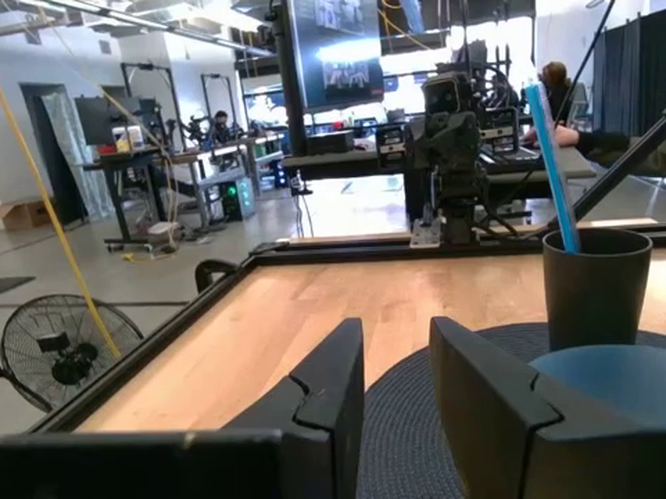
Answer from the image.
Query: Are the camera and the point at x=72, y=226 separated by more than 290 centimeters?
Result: Yes.
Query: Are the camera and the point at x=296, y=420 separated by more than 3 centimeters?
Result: Yes.
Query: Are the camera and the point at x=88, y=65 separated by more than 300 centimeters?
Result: Yes.
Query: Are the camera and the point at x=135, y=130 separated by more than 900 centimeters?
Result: No.
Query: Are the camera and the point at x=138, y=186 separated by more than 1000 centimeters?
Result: No.
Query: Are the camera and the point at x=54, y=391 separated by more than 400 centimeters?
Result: No.
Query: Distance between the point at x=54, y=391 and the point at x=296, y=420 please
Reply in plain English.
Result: Between the point at x=54, y=391 and the point at x=296, y=420, the distance is 204 centimeters.
